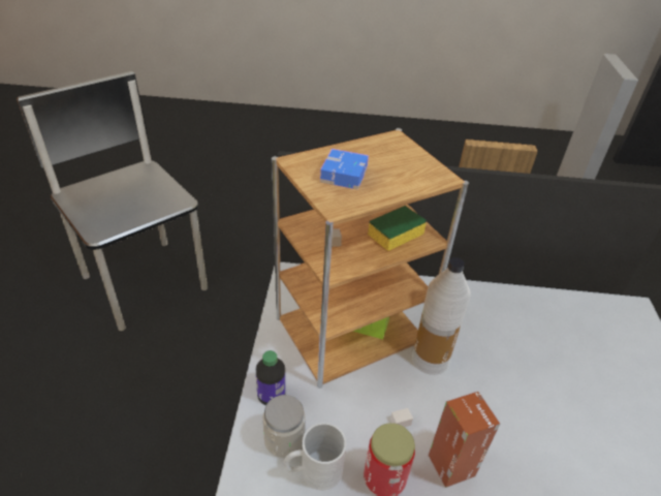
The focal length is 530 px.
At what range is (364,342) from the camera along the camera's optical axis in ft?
4.179

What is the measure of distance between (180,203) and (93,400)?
0.785 metres

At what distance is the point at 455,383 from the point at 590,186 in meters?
0.641

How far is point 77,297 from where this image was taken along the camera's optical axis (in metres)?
2.275

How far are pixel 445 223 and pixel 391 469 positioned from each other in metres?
0.772

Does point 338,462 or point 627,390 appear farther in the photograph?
point 627,390

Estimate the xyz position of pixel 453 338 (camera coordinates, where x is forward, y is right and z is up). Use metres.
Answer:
(1.152, 0.269, -0.197)

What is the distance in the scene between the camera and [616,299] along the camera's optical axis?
56.83 inches

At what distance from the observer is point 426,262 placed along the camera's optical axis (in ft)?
5.282

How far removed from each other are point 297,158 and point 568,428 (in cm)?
81.0

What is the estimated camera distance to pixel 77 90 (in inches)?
75.64

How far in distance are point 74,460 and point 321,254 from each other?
126.3 centimetres

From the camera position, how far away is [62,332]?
2.127 metres

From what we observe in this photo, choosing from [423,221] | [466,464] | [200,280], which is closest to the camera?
[466,464]

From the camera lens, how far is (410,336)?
1295 mm

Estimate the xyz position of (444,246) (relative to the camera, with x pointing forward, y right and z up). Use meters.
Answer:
(1.093, 0.236, 0.003)

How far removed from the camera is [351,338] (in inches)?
50.46

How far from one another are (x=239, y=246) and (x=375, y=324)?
144.2 cm

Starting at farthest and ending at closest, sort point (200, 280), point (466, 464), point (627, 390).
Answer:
1. point (200, 280)
2. point (627, 390)
3. point (466, 464)

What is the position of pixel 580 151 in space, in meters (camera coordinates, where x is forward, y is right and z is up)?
(2.568, 1.217, 0.469)

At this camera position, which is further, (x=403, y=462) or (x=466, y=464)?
(x=466, y=464)

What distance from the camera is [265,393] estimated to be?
111.0 cm

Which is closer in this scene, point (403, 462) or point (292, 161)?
point (403, 462)
